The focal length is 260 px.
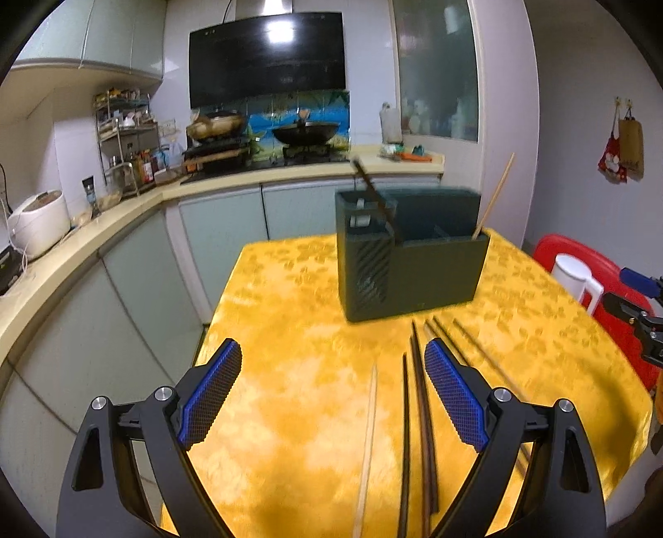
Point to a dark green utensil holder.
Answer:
(408, 257)

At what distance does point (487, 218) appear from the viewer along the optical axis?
0.800 m

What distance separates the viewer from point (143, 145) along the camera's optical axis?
1043mm

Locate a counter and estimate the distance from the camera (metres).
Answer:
[269,176], 0.896 metres

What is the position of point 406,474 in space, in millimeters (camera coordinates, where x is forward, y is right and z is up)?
(163, 65, -171)

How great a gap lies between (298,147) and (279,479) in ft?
4.010

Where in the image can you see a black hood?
(267, 58)

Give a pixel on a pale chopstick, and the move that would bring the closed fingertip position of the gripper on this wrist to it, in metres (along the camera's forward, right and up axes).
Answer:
(495,195), offset (0.175, 0.242, 0.152)

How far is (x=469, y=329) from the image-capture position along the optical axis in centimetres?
31.2

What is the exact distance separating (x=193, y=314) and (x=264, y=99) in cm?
122.5

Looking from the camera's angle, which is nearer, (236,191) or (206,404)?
(206,404)

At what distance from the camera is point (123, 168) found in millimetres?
816

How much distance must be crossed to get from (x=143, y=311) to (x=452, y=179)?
1262 mm

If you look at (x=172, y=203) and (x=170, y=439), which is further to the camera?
(x=172, y=203)

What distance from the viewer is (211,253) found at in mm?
1020

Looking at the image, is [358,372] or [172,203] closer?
[358,372]

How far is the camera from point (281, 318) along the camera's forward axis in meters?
0.356

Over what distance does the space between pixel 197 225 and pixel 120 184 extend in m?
0.516

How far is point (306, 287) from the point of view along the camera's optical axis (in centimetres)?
41.9

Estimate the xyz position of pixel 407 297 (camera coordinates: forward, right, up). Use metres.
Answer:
(0.329, 0.102, -0.030)

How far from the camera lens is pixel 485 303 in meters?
0.353
